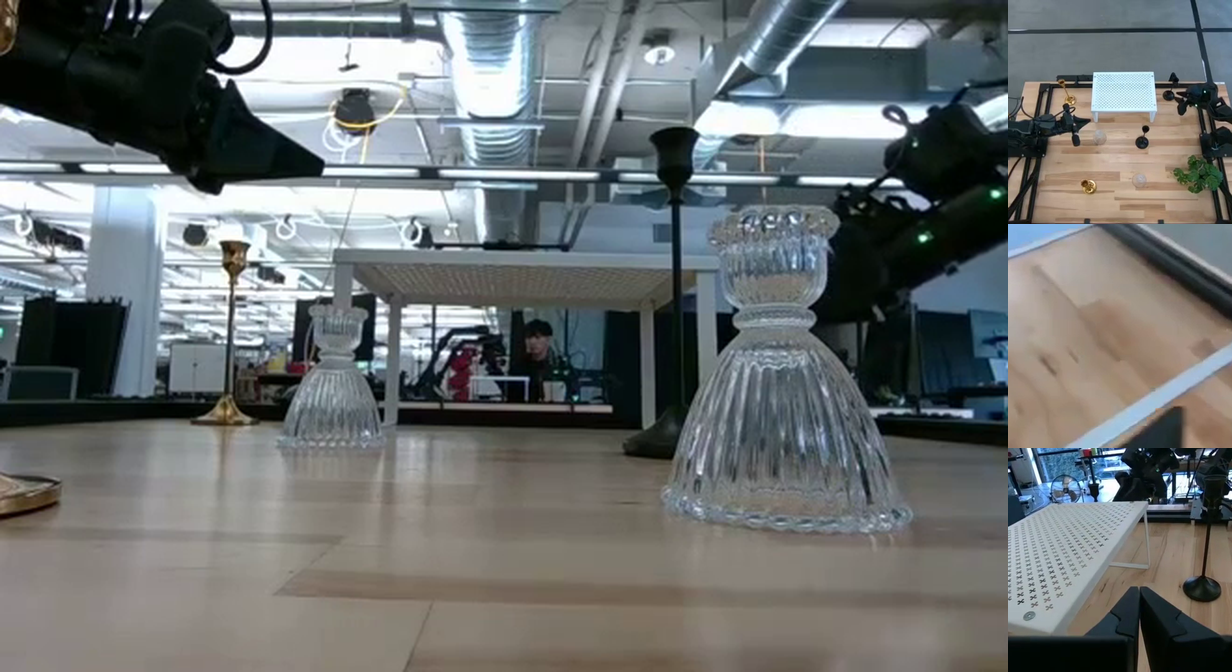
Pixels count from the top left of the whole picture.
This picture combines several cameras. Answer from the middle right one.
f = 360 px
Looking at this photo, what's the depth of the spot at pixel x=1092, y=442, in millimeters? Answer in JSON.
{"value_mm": 247}

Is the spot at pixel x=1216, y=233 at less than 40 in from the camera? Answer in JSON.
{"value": false}

